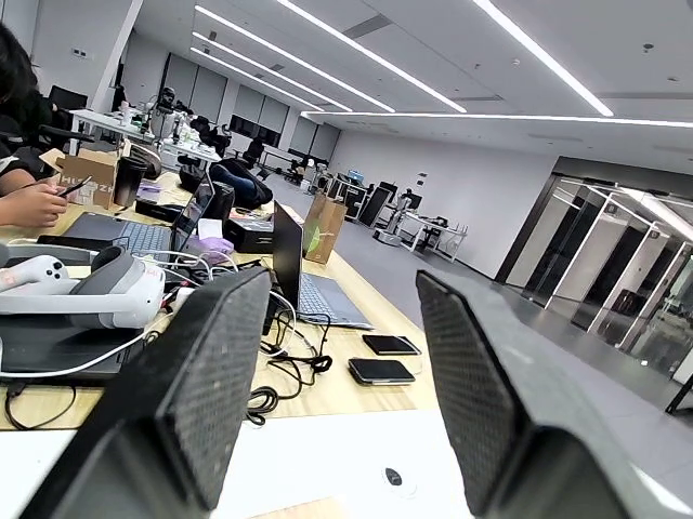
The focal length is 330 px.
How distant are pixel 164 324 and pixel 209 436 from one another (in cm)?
64.0

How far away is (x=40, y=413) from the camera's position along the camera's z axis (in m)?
0.397

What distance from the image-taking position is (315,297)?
3.341ft

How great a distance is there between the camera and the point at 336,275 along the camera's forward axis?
136.9 cm

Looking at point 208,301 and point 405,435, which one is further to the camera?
point 405,435

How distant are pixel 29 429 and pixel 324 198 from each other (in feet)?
3.975

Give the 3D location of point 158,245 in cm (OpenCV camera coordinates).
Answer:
(-54.8, -6.5, 97.0)

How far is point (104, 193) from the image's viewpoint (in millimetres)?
1109

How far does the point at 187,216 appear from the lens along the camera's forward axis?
3.376ft

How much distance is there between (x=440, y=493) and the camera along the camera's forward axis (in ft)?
1.626

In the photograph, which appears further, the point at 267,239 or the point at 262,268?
the point at 267,239

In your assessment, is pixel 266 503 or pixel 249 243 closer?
pixel 266 503

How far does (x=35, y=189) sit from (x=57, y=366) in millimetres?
554

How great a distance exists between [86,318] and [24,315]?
0.102 metres

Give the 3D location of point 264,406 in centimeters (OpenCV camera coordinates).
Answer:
(-12.9, 22.4, 53.2)

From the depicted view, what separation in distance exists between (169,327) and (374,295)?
123.7cm

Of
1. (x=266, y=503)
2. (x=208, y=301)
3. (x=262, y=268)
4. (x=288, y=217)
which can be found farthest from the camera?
(x=288, y=217)

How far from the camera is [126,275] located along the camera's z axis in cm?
53.2

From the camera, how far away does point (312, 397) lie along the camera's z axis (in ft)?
1.991

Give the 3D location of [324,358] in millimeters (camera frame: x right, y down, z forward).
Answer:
(-43, 192, 695)

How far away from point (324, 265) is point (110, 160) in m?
0.871

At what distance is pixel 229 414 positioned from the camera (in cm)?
7.3

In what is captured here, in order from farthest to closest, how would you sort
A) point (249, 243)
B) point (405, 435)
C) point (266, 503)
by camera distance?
point (249, 243) → point (405, 435) → point (266, 503)
